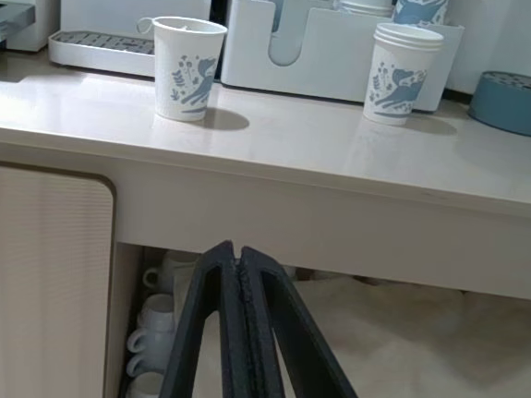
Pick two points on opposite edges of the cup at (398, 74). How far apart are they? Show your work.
True span ~ 5.9 cm
Edges: (371, 69), (424, 80)
Span in the image = sqrt((424 - 371)**2 + (80 - 69)**2) = 54 px
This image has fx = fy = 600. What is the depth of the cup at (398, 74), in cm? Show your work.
Depth = focal length * true span / span in the image = 600 * 5.9 / 54 = 65.6 cm
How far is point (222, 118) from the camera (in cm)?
63.6
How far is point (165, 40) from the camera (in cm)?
56.9
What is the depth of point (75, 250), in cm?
59.8
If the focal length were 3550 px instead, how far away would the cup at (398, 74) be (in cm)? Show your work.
Depth = focal length * true span / span in the image = 3550 * 5.9 / 54 = 387.9 cm
